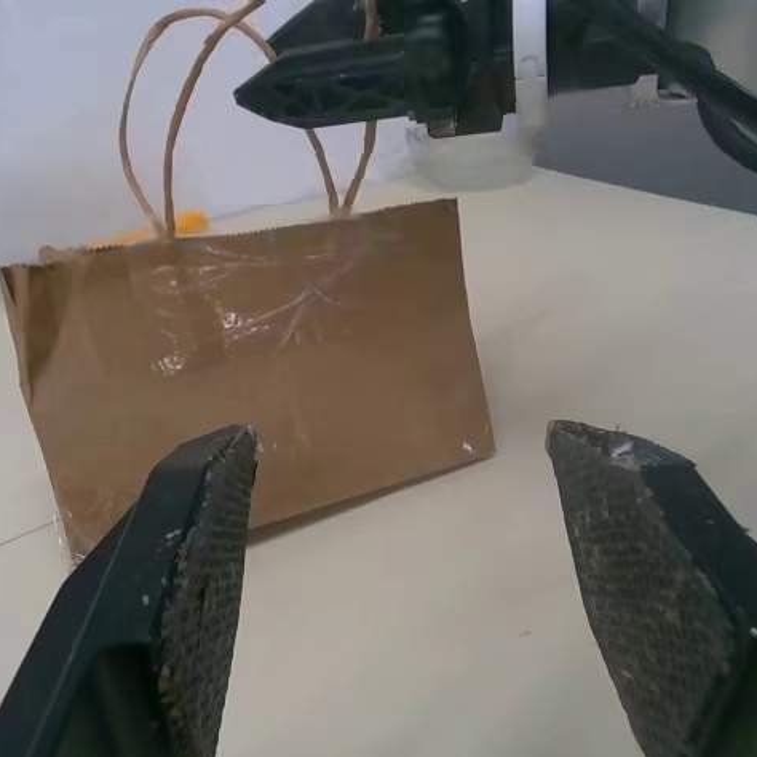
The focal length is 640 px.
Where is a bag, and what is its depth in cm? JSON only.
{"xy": [275, 366], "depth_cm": 27.0}
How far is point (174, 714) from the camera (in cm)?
6.3
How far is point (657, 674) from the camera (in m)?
0.070
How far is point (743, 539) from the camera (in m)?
0.066
